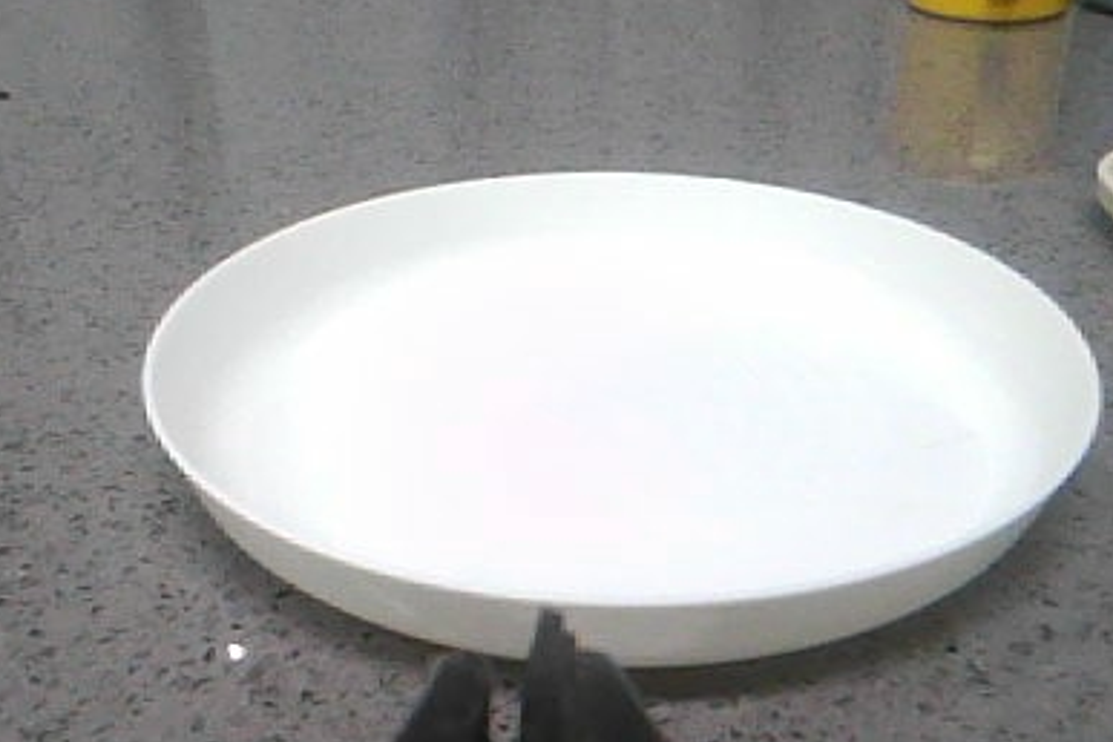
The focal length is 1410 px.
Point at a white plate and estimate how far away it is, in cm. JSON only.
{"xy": [622, 409], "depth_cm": 29.2}
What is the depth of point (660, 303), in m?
0.338
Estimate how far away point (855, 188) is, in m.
0.416
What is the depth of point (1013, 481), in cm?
25.4
